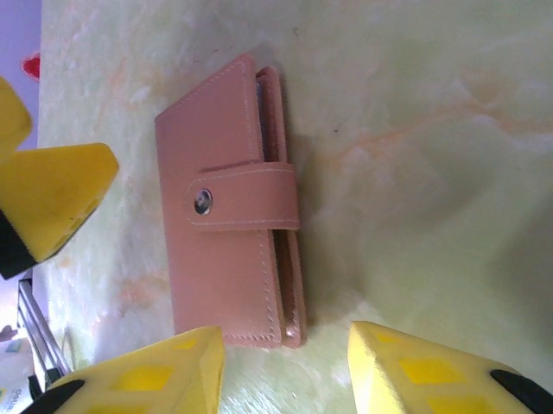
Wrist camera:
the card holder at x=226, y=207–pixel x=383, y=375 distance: 7 cm
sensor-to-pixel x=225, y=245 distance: 13 cm
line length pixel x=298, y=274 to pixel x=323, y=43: 8 cm
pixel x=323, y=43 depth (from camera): 12 cm
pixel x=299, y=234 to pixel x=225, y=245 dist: 3 cm
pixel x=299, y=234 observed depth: 12 cm
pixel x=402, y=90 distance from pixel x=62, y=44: 38 cm
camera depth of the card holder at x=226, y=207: 12 cm
